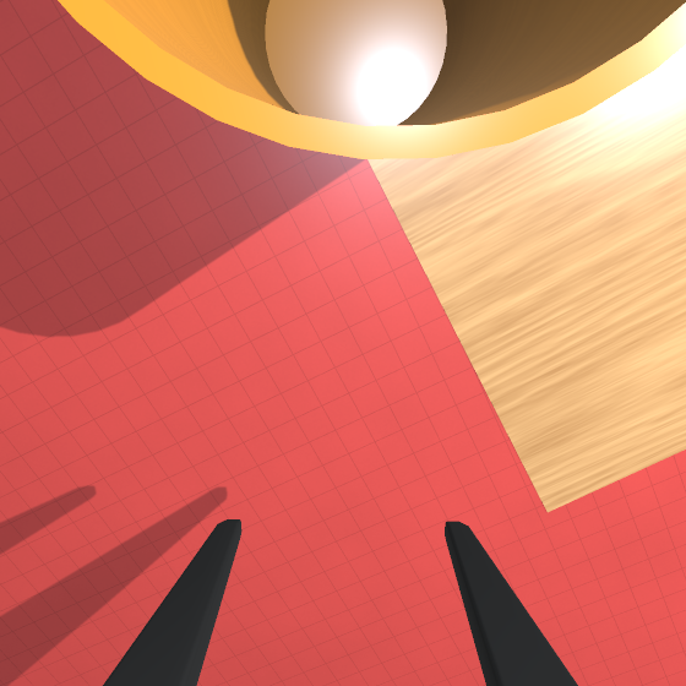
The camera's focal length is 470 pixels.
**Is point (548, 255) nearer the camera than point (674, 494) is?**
Yep

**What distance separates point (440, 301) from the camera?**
16.2cm

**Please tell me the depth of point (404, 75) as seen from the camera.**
13.8cm

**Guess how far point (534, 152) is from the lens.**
14.8cm

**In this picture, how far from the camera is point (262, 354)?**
16.6cm

